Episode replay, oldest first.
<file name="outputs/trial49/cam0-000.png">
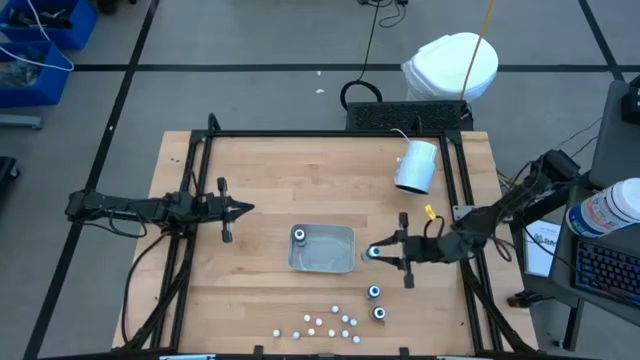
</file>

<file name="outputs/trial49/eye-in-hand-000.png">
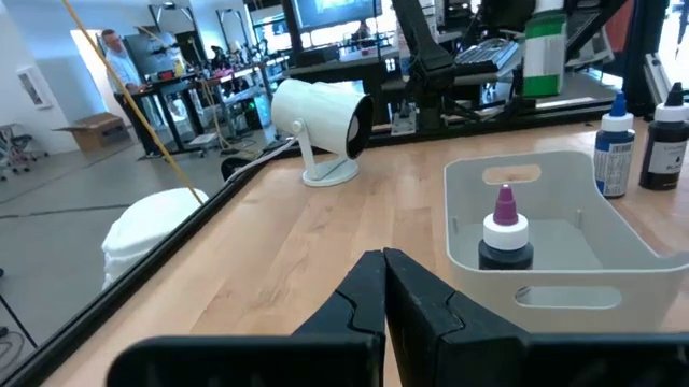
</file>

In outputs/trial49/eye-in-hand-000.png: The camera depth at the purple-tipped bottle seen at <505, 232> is 23.1 cm.
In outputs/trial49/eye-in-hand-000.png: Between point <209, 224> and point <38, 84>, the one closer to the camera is point <209, 224>.
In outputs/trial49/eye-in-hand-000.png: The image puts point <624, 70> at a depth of 63.0 cm.
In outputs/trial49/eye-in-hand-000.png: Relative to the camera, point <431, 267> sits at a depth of 36.9 cm.
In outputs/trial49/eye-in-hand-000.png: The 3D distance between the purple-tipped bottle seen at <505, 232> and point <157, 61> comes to 446.3 cm.
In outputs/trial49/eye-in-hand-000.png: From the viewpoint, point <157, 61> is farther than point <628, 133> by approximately 342.6 cm.
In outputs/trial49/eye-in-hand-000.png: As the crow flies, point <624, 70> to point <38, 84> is 657.9 cm.
